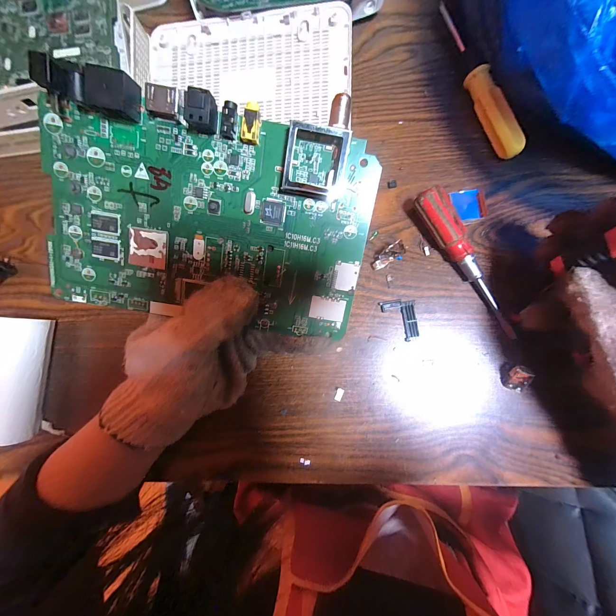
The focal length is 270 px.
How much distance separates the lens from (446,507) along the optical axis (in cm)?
33.1

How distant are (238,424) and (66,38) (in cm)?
37.8

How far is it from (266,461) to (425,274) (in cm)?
21.6

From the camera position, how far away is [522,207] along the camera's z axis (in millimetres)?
238

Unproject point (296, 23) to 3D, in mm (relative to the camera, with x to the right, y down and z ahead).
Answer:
(-9, -236, 224)

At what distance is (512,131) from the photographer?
0.226m

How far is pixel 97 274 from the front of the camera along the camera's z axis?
0.476ft

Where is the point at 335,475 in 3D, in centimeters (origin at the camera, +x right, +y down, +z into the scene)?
(2.4, 14.4, 23.1)

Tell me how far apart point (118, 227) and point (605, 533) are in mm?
653

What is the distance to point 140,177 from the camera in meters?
0.133

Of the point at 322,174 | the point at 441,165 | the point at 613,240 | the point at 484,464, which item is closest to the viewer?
the point at 322,174

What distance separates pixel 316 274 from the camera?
0.147 m

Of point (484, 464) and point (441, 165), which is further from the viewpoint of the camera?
point (441, 165)

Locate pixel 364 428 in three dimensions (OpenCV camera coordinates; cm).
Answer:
(4.9, 10.4, 23.1)

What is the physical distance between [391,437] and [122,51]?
1.382 feet

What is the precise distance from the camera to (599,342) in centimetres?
15.7

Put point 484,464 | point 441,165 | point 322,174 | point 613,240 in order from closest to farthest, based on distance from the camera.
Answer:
point 322,174, point 613,240, point 484,464, point 441,165

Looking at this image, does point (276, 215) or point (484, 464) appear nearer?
point (276, 215)

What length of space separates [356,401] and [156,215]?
20.0 centimetres

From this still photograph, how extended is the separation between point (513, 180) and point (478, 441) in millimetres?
229

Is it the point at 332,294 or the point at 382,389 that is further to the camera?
the point at 382,389

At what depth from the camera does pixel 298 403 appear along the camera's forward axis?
0.239 meters

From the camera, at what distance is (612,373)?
0.508ft
